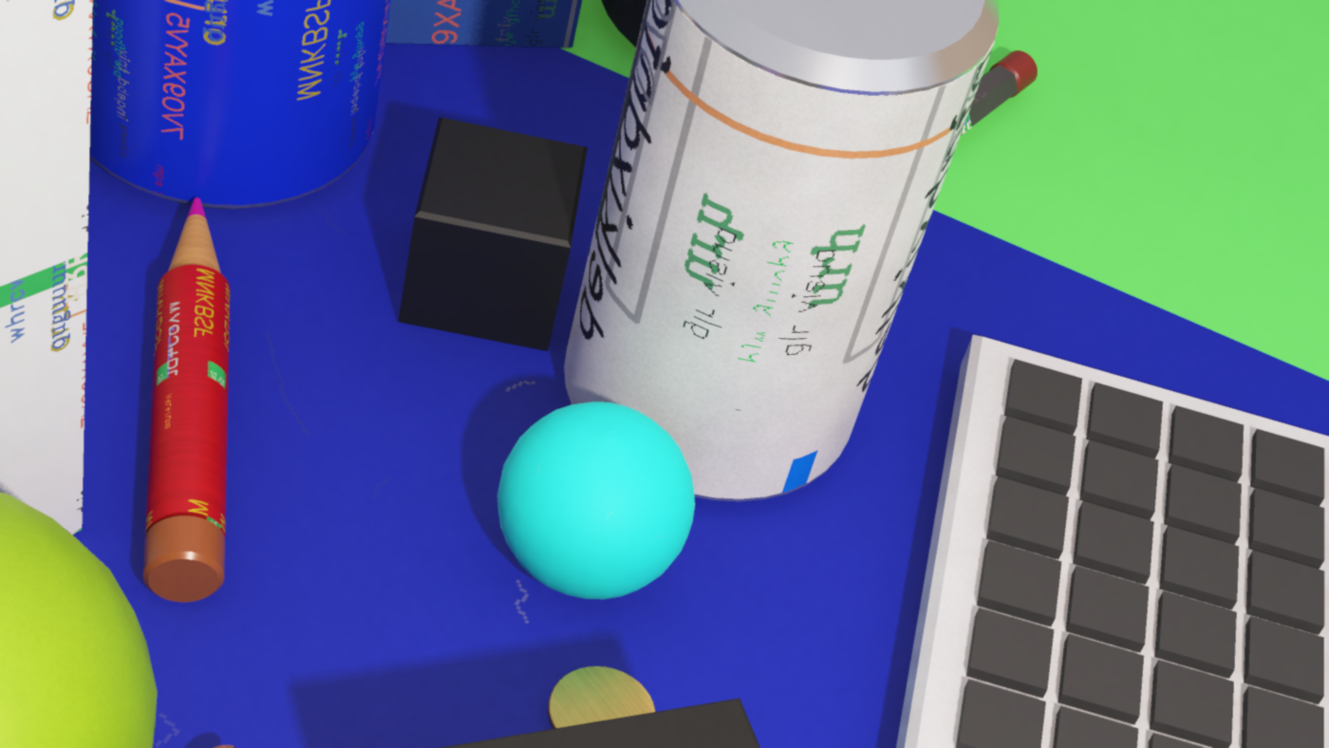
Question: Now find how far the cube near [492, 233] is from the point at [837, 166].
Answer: approximately 9.8 centimetres

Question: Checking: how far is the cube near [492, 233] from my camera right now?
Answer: approximately 50.0 centimetres

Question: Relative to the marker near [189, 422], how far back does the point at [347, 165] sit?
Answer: approximately 7.7 centimetres

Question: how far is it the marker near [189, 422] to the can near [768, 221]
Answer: approximately 12.5 centimetres

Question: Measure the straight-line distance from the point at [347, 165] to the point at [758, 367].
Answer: approximately 13.0 centimetres

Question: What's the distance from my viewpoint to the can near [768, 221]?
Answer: approximately 44.1 centimetres

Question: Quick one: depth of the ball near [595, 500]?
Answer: approximately 45.0 centimetres

